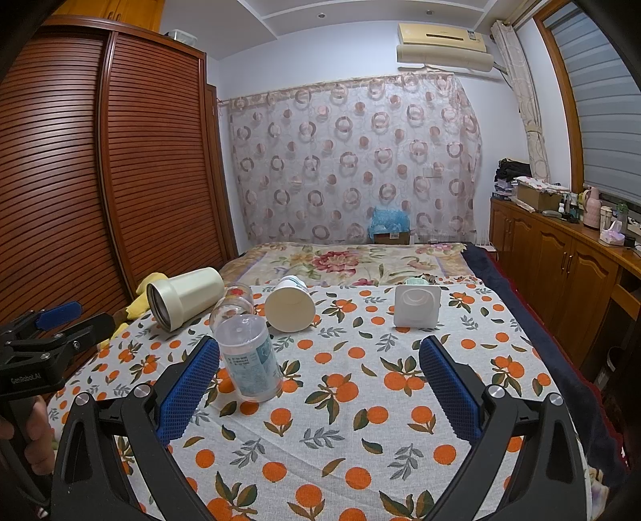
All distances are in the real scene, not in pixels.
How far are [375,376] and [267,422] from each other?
0.13m

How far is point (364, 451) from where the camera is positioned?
0.17m

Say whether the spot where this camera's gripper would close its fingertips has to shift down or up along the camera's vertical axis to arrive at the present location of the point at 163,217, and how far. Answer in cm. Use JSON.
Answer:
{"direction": "up", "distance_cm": 28.4}

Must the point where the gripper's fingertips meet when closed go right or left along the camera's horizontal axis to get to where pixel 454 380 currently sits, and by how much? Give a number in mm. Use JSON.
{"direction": "right", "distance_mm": 48}

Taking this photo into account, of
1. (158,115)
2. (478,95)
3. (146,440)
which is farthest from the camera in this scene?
(478,95)

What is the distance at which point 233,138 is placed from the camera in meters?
2.08

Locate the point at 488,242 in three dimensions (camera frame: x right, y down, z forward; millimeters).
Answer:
(1576, -259, 1908)

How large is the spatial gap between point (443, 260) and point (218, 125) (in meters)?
2.08

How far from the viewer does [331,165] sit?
2.03m

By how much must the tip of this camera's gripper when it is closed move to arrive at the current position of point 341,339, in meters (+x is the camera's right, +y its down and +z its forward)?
(0.028, 0.056, 0.191)

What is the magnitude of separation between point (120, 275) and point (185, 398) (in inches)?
39.89

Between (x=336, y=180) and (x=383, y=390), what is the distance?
206.1 centimetres

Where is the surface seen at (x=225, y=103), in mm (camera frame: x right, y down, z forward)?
(-939, -1669, 1937)

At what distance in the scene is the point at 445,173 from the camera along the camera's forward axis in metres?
1.79

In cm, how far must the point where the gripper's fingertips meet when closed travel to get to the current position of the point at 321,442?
12.8

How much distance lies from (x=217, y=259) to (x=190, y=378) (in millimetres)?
1436

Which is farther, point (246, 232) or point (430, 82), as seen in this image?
point (246, 232)

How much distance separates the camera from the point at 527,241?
4.076 ft

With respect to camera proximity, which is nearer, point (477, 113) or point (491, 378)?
point (491, 378)

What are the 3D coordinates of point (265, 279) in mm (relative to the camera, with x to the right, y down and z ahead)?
(-255, 41, 1153)

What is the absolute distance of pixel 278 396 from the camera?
0.780ft

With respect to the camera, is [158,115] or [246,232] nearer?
[158,115]

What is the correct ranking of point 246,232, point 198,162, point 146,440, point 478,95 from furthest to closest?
1. point 246,232
2. point 478,95
3. point 198,162
4. point 146,440

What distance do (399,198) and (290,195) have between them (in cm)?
98.6

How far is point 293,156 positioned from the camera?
205.8 centimetres

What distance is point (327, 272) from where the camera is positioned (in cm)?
121.5

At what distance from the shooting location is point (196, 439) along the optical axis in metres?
0.18
